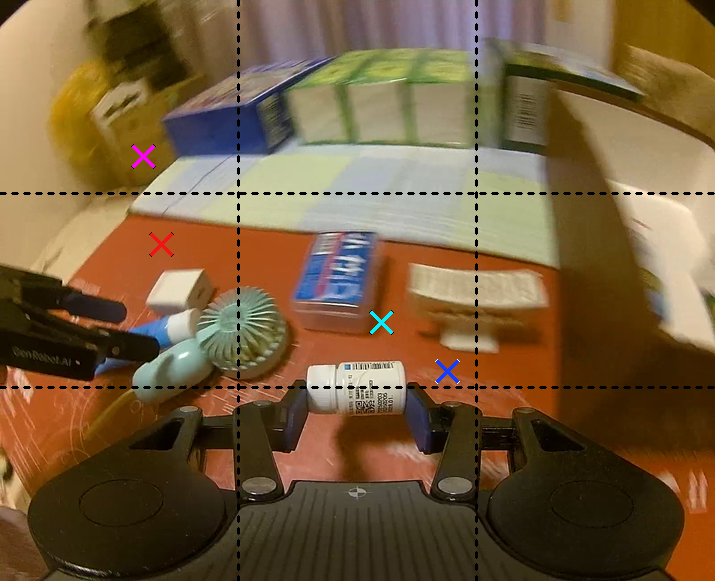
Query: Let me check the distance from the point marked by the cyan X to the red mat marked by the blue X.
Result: 6.0cm.
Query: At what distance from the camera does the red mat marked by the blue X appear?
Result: 21.1cm.
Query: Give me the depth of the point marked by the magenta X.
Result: 103.2cm.
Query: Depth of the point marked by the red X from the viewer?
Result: 35.7cm.
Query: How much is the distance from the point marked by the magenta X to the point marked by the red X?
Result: 104.9cm.
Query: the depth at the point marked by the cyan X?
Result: 24.3cm.
